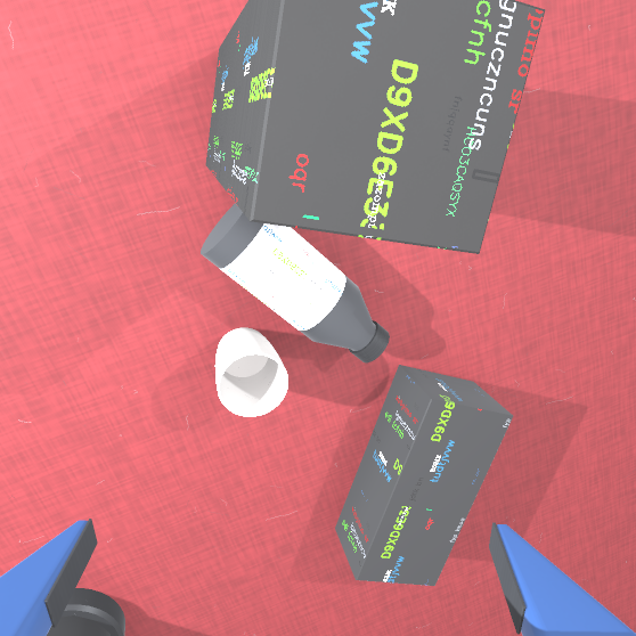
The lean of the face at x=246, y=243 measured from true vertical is 88°.
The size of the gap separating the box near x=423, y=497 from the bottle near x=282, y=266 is 4 cm.
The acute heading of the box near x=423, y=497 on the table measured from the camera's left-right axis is 71°.
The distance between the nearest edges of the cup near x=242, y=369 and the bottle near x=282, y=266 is 2 cm.
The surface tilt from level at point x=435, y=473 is 0°.
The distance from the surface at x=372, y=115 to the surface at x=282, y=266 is 20 cm.
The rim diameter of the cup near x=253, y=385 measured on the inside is 4 cm.
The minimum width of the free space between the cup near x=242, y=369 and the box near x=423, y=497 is 11 cm.
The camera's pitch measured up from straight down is 24°.
